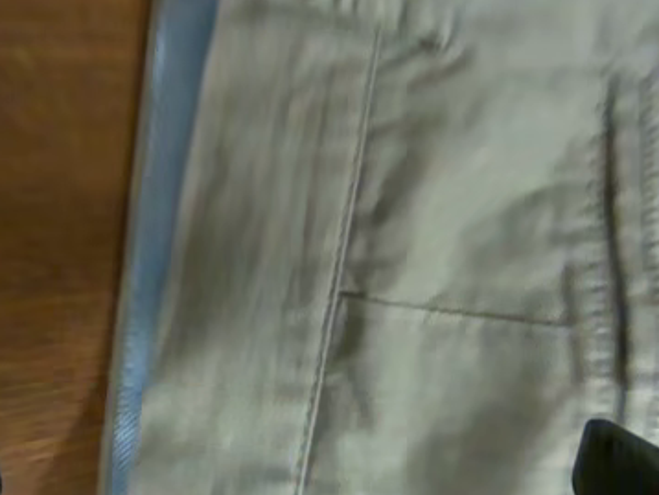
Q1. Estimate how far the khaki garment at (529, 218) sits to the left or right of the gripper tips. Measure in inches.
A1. right 2.7 inches

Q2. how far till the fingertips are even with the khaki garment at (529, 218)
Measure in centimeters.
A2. around 8.5 centimeters

